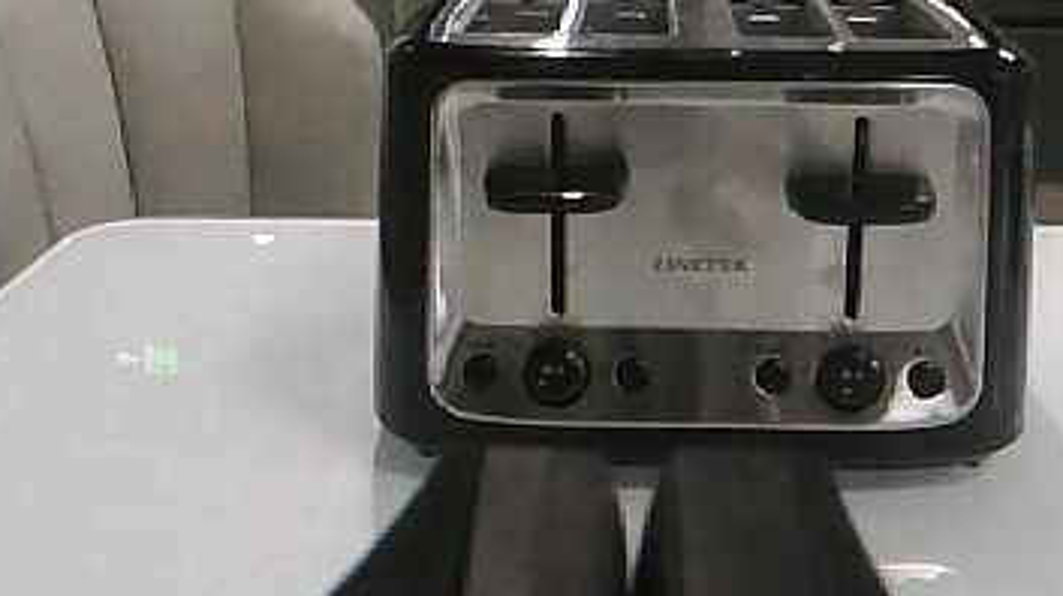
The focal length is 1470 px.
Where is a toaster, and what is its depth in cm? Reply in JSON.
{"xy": [691, 206], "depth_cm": 56.5}
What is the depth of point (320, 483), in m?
0.59
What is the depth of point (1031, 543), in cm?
55.3
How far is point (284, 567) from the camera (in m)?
0.53
